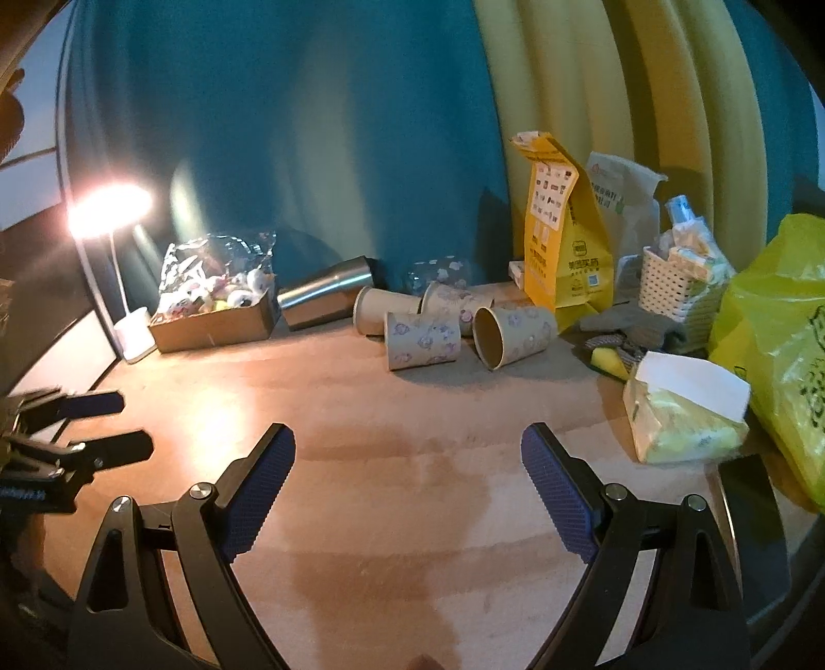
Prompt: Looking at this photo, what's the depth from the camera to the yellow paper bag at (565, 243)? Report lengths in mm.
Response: 332mm

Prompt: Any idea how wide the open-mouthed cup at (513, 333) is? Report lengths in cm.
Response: 6cm

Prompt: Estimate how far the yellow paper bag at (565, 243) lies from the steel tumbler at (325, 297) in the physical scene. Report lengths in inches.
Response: 13in

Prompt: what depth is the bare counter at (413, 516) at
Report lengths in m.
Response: 0.21m

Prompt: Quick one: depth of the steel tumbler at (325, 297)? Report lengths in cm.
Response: 46cm

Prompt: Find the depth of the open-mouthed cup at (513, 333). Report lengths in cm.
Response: 31cm

